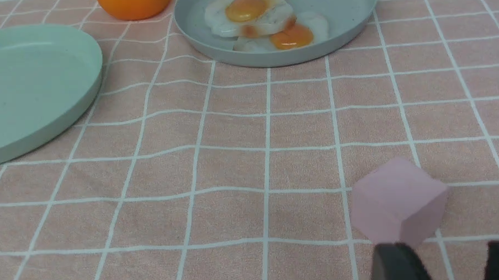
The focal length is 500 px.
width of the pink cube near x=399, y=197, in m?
0.05
